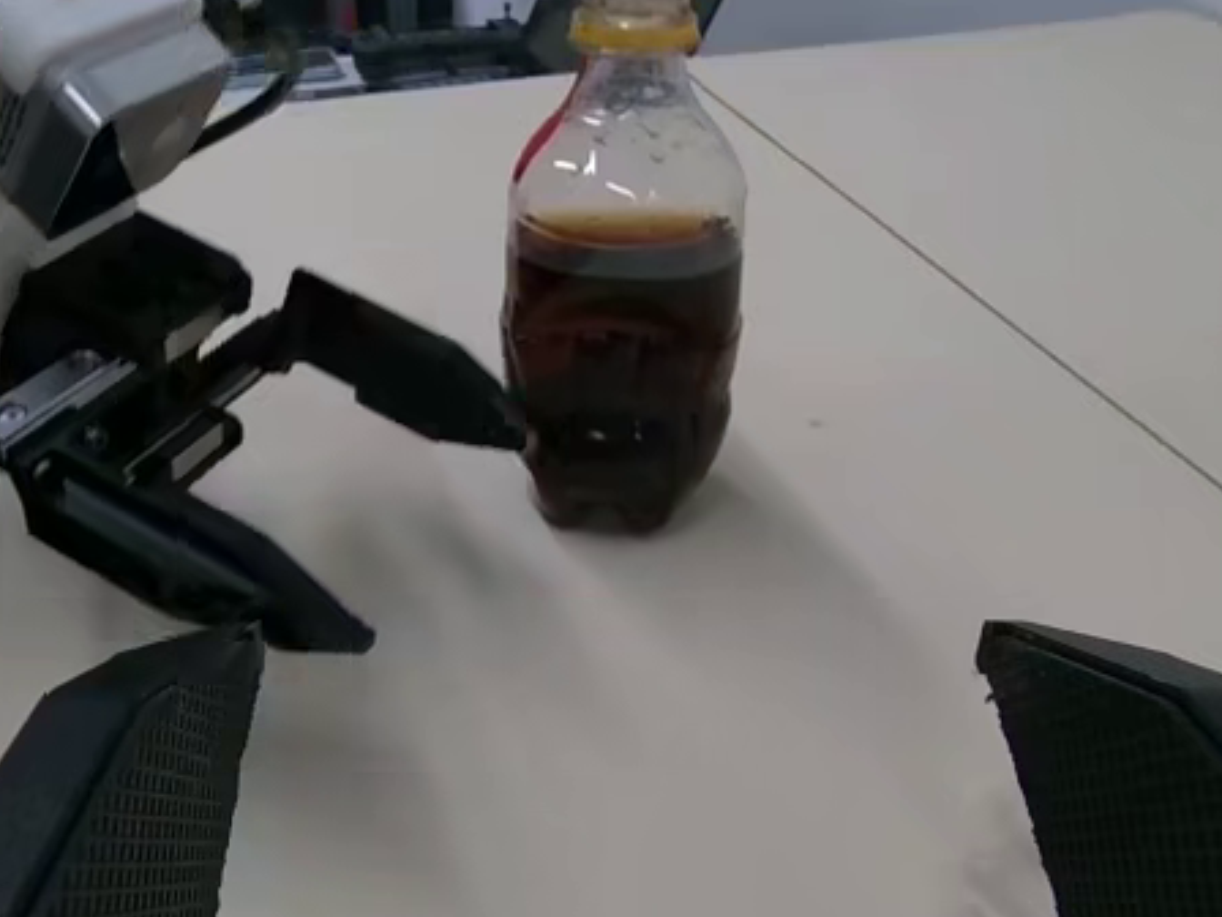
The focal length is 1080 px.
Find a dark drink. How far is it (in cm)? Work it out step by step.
Pixel: (612, 375)
Endpoints: (506, 236), (743, 247)
Size in the image = sqrt((743 - 506)**2 + (247 - 236)**2) = 237 px
Actual size ~ 6.5 cm
Distance from the camera = focal length * actual size / size in the image = 1080 * 6.5 / 237 = 29.6 cm
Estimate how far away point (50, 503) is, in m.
0.214
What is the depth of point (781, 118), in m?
0.620
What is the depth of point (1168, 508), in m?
0.339
